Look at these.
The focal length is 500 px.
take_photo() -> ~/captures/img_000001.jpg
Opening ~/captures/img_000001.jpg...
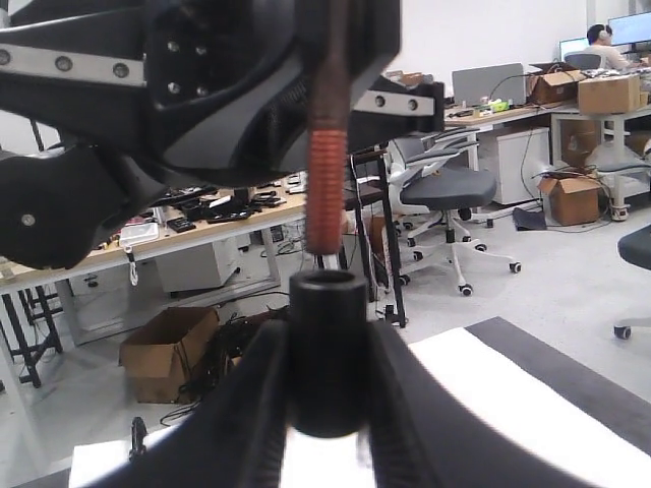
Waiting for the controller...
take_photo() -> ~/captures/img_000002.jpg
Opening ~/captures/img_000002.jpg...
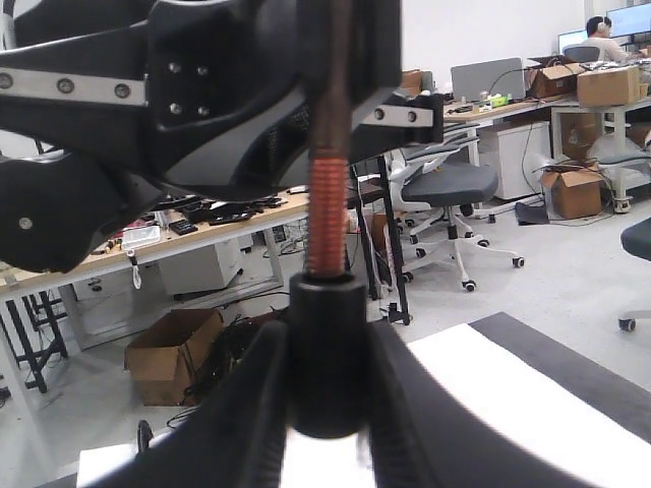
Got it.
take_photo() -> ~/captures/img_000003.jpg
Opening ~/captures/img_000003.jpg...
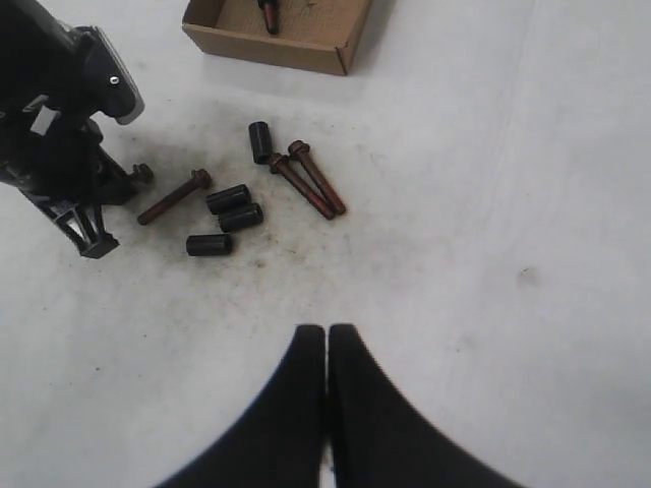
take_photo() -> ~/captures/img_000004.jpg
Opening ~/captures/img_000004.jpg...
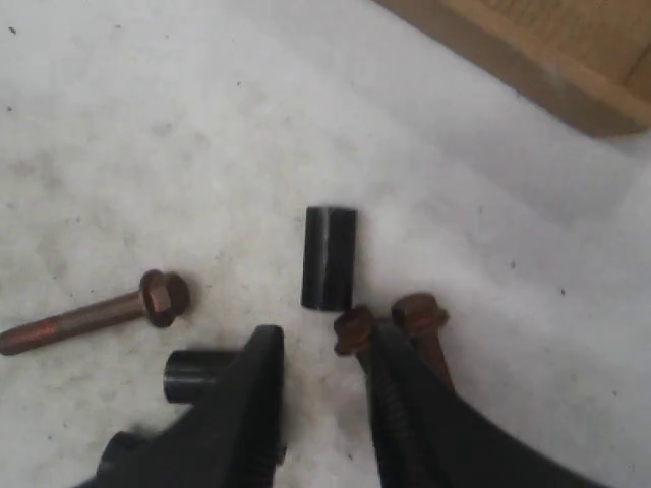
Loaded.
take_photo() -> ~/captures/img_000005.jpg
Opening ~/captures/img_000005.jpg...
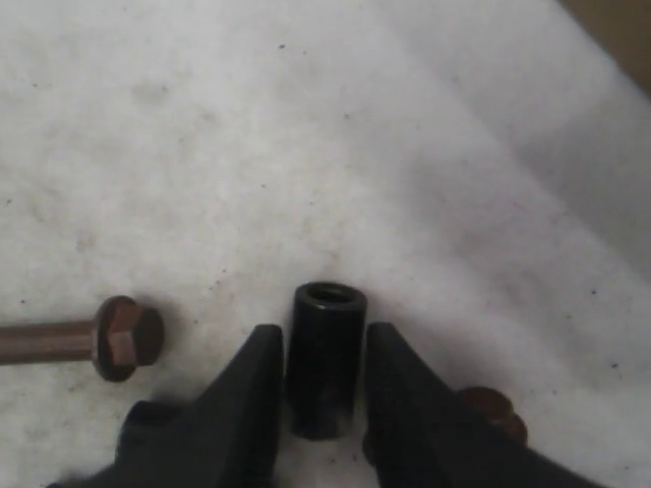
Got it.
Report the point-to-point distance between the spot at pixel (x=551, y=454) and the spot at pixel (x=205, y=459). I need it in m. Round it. My estimate is 0.1 meters.
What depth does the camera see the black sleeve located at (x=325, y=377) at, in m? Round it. Around 0.1 meters.
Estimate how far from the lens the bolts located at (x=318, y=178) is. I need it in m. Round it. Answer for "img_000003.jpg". The bolts located at (x=318, y=178) sits about 0.4 meters away.
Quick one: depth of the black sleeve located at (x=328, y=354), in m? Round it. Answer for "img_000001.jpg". Roughly 0.1 meters.
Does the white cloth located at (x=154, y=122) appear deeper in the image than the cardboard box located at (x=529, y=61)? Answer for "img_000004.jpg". Yes
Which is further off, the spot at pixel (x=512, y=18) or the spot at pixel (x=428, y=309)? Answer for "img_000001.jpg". I'd go with the spot at pixel (x=512, y=18).
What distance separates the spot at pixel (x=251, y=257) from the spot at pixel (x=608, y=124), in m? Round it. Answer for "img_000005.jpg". My estimate is 0.1 meters.
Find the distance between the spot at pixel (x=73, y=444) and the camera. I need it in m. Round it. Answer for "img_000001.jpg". The spot at pixel (x=73, y=444) sits about 1.8 meters away.
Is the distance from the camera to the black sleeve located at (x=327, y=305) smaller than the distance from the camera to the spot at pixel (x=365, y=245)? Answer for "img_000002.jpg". Yes
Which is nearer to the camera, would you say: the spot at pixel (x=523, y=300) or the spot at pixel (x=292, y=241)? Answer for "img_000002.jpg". Looks like the spot at pixel (x=523, y=300).
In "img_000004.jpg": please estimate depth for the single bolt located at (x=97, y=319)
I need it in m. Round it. Estimated at 0.2 meters.
